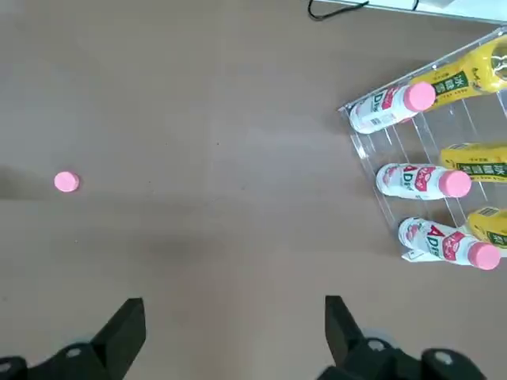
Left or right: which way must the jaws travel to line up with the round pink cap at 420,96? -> It's right for the round pink cap at 420,96.
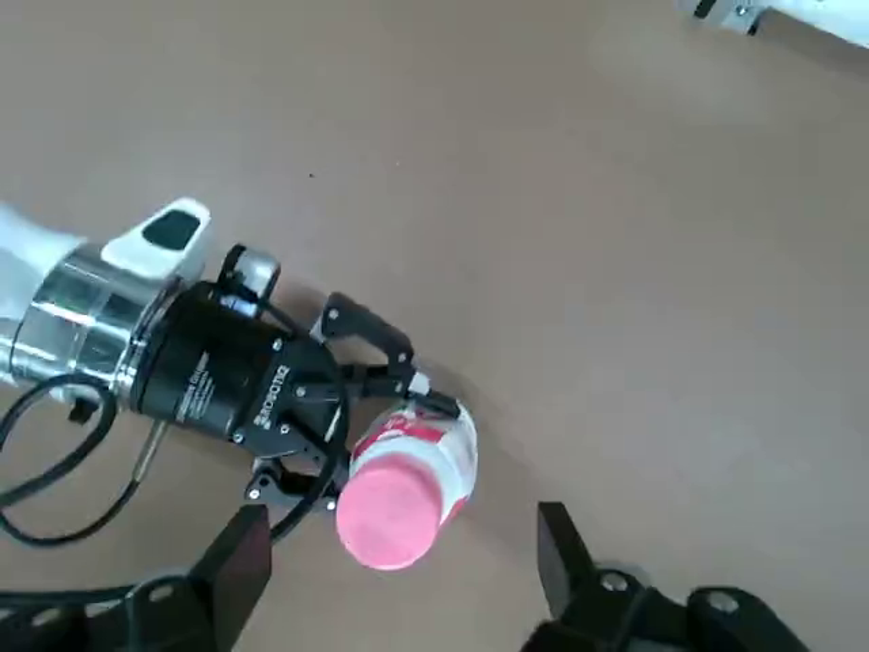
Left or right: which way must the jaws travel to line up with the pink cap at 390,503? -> It's left for the pink cap at 390,503.
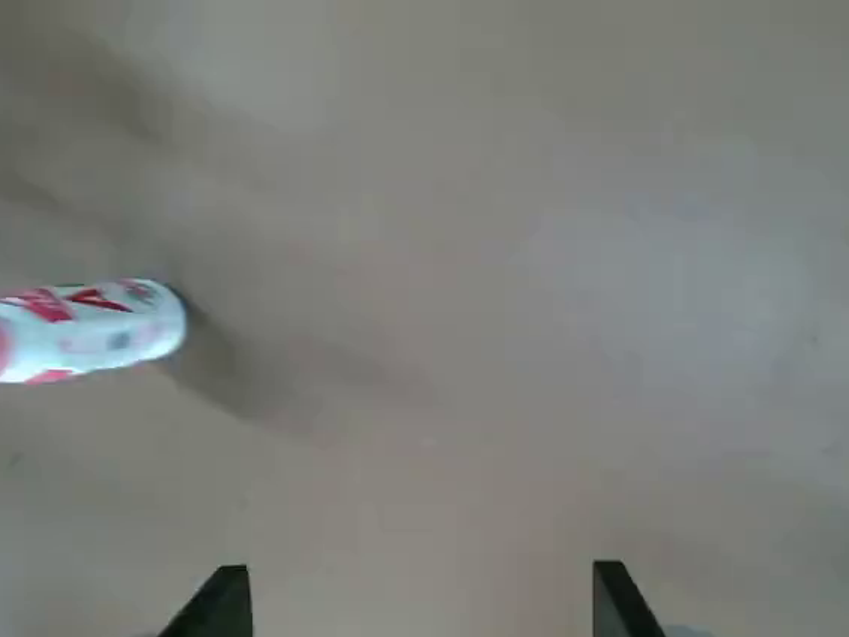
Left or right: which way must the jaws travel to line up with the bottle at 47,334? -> It's left for the bottle at 47,334.
